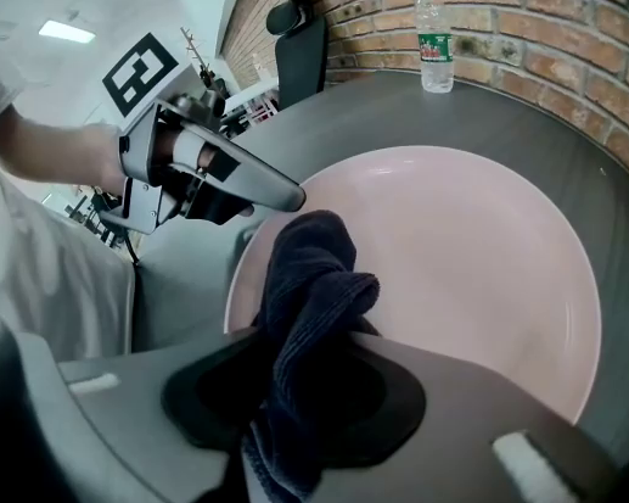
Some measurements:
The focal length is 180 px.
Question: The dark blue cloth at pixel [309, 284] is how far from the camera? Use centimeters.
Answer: Looks like 9.3cm.

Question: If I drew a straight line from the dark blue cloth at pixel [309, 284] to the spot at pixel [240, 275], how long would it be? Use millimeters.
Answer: Straight line: 65mm.

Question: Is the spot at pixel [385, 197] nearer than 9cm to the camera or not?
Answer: No.

